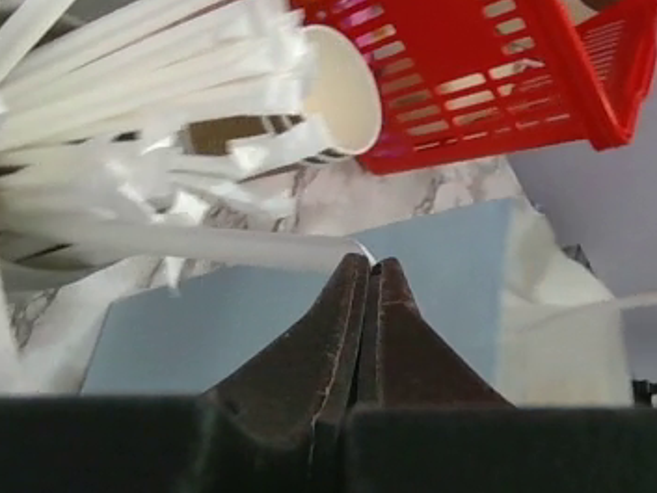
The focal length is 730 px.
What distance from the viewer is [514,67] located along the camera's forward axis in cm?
52.0

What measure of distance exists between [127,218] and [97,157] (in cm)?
2.1

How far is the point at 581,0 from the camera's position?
64.0cm

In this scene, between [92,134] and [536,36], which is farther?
[536,36]

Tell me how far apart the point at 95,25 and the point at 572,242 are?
2.721 feet

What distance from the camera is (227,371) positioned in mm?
343

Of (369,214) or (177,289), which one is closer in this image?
(177,289)

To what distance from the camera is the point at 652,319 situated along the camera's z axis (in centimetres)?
99.5

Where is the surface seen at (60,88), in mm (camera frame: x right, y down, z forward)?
(-104, -62, 289)

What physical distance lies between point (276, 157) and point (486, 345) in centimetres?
10.6

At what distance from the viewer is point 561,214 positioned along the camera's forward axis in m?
0.968

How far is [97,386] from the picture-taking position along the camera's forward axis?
1.401 ft

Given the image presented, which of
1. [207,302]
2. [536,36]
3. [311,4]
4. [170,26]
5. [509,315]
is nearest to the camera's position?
[509,315]

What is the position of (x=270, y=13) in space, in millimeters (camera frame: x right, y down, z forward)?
(-21, -87, 268)

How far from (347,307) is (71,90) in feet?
0.705

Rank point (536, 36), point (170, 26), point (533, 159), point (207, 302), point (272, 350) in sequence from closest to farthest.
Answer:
point (272, 350) → point (170, 26) → point (207, 302) → point (536, 36) → point (533, 159)

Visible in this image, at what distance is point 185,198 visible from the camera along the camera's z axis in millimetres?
254

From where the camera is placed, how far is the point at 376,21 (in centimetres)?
55.5

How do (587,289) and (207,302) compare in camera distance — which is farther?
(207,302)

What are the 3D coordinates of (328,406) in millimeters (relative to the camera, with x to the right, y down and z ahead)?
(0, 16, 78)

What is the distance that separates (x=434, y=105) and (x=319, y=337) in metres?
0.501

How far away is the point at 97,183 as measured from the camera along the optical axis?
228 millimetres

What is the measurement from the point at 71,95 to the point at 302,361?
231 millimetres
